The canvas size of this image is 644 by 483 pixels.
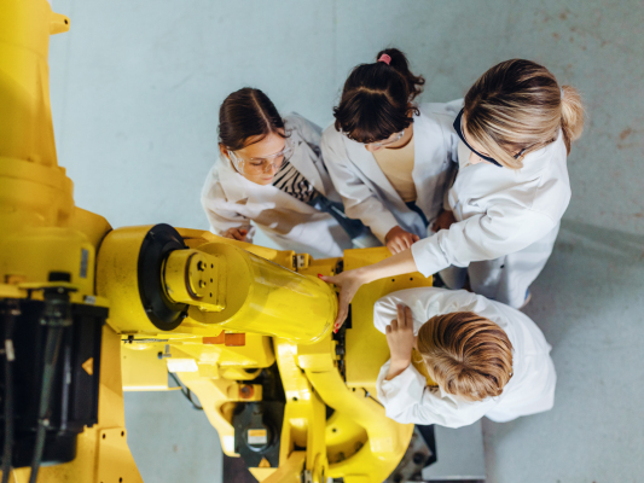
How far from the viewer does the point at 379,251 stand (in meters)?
1.62

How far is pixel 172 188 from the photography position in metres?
2.96

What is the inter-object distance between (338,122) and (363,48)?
155cm

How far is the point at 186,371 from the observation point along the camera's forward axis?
1578mm

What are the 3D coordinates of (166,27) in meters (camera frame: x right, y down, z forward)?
(-1.06, -1.45, 3.14)

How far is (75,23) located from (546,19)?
3.11m

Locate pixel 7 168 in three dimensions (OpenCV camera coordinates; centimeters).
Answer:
(-48, -11, 70)

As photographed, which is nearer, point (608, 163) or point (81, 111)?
point (608, 163)

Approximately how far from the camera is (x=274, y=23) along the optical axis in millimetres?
2942

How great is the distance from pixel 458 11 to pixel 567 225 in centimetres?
134

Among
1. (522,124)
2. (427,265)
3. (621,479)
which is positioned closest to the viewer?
(522,124)

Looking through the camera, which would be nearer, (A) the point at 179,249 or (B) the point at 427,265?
(A) the point at 179,249

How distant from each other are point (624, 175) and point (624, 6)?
89 centimetres

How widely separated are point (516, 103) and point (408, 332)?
72cm

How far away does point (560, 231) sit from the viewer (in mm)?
2386

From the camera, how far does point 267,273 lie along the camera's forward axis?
1.07m

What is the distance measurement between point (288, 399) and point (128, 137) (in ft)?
7.28

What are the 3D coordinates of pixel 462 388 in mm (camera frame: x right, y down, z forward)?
(398, 417, 1322)

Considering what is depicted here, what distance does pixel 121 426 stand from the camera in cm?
83

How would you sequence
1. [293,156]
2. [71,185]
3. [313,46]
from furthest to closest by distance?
[313,46], [293,156], [71,185]

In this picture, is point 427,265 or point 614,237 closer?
point 427,265

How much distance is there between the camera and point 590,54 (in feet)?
7.94

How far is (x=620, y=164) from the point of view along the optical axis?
232 cm
